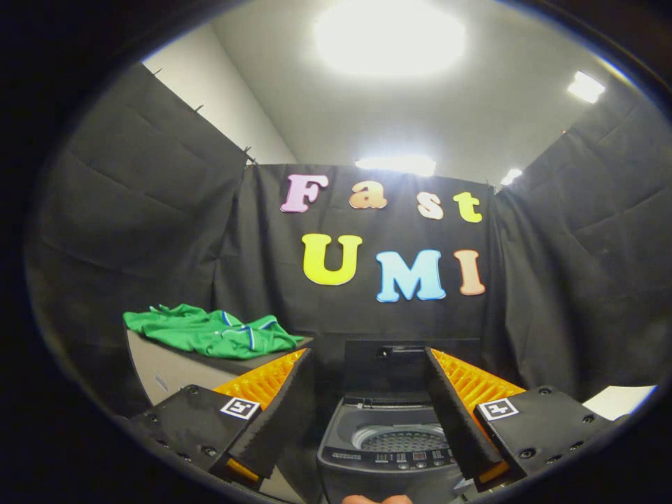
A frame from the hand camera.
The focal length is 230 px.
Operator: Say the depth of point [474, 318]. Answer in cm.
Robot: 97.9
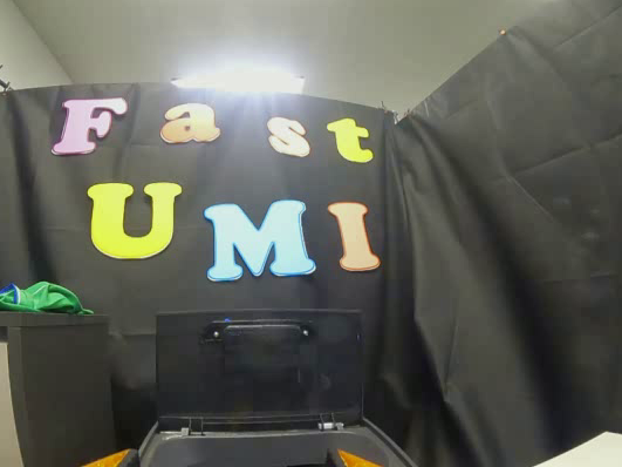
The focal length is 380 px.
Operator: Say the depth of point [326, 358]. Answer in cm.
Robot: 61.0
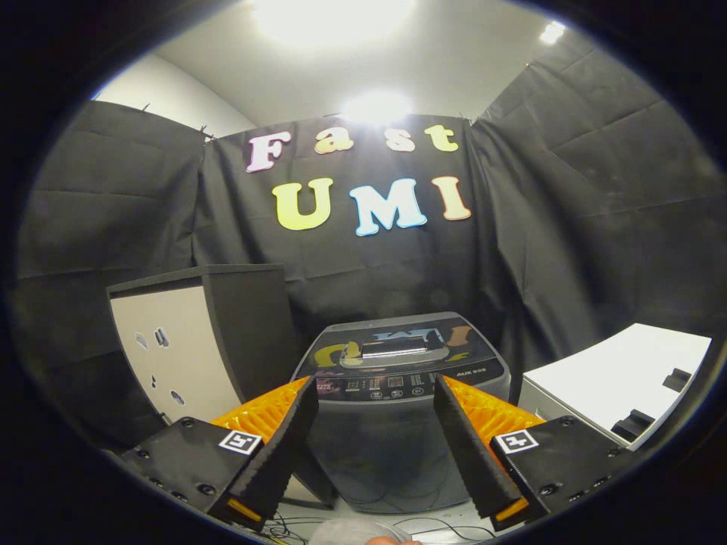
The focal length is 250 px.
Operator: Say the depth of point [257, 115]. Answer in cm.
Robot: 218.9
